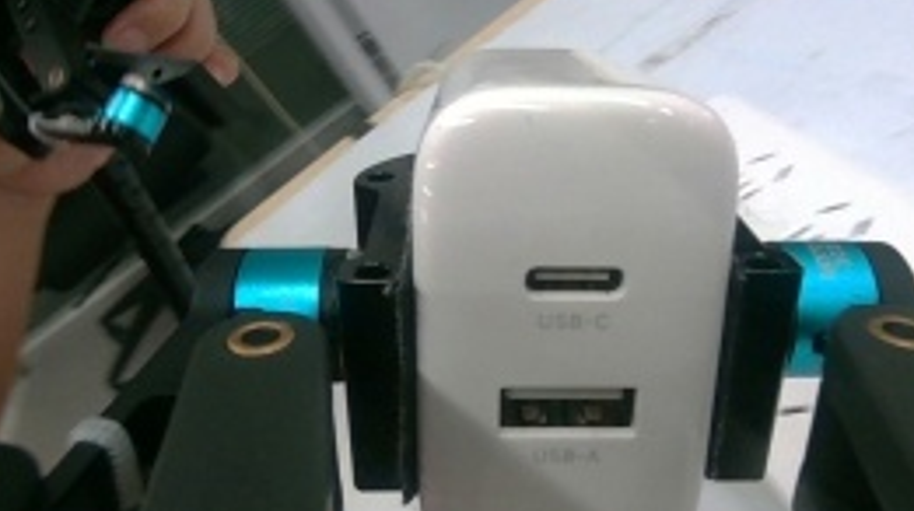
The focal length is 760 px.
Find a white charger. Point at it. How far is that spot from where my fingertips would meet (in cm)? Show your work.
Where the fingertips would meet: at (535, 299), depth ~ 11.2 cm
White charger: at (576, 162), depth ~ 7.9 cm
Forward = object depth - fingertip depth = 7.9 - 11.2 = -3.3 cm
Right of the fingertips ~ 0.2 cm
Down from the fingertips ~ -1.6 cm
Straight-line distance = sqrt(forward**2 + right**2 + down**2) = sqrt((-3.3)**2 + 0.2**2 + (-1.6)**2) = 3.7 cm
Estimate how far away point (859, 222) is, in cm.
23.6
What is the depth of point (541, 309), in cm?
8.4
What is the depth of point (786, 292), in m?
0.083
